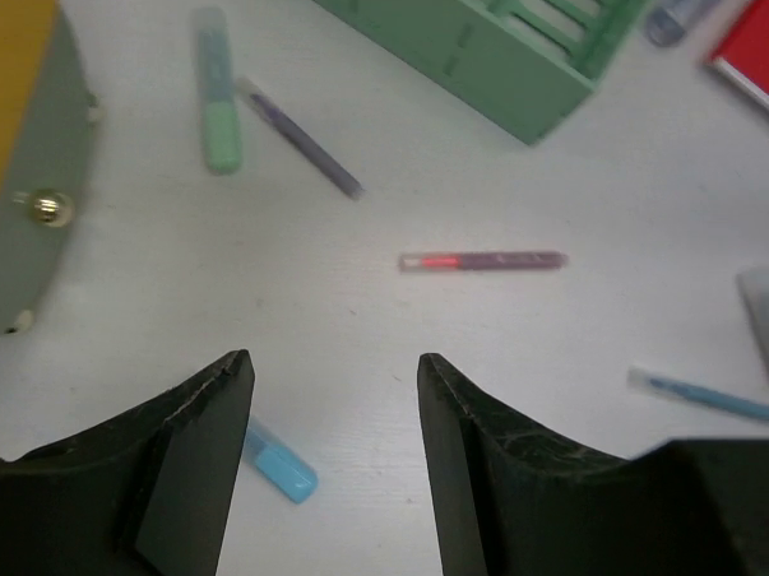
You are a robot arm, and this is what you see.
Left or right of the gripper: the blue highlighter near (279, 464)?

left

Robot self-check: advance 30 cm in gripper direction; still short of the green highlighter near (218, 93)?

No

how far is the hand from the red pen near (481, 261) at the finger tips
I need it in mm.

235

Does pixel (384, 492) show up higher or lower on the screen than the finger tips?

Lower

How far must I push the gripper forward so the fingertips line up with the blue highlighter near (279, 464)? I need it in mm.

49

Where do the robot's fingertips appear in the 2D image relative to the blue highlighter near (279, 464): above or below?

Above

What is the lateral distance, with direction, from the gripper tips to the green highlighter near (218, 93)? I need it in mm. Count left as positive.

89

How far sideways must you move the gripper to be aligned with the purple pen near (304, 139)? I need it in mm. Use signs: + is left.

30

